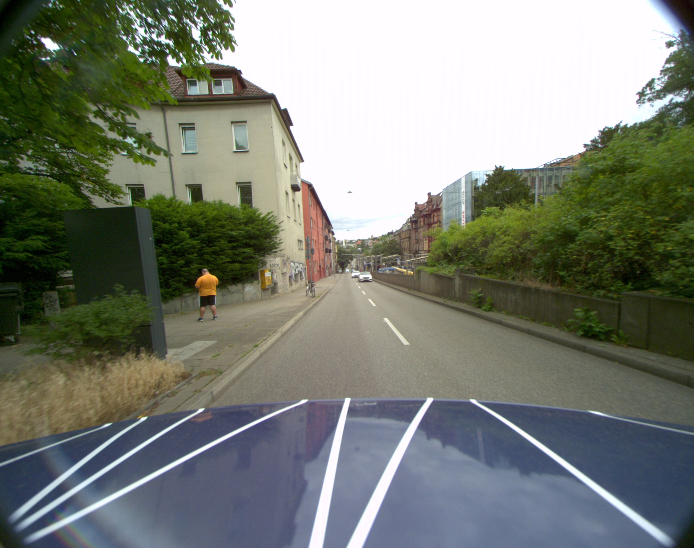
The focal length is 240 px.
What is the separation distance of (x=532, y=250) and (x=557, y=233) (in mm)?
1827

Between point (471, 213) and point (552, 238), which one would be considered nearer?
point (552, 238)

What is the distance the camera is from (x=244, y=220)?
11138mm

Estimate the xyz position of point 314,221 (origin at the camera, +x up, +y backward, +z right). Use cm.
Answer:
(776, -3424, -475)

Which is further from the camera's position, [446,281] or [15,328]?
[446,281]

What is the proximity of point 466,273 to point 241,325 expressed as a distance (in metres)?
8.54

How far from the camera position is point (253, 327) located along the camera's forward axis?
7.22 meters

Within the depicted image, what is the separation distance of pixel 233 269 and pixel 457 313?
9.22 meters

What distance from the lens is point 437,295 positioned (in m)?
12.5

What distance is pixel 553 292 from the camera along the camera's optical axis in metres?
6.20

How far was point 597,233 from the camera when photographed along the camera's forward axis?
4599 millimetres

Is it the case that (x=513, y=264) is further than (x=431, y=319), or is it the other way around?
(x=431, y=319)

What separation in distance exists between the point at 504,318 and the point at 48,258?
41.5 ft

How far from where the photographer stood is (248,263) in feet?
38.1

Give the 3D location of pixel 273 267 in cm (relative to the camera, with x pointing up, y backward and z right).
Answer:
(57, -1462, -447)

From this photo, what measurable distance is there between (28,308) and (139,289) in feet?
18.3

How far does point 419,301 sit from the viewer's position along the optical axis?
13.2 m

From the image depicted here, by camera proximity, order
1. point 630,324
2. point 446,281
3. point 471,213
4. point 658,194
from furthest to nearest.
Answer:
point 471,213
point 446,281
point 658,194
point 630,324

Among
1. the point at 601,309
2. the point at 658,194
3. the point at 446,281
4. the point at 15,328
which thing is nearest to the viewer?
the point at 601,309

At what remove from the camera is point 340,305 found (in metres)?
12.4

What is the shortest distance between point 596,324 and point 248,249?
11721mm

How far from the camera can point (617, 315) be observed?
413cm

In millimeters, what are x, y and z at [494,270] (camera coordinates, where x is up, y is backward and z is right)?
(218, -9356, 5630)
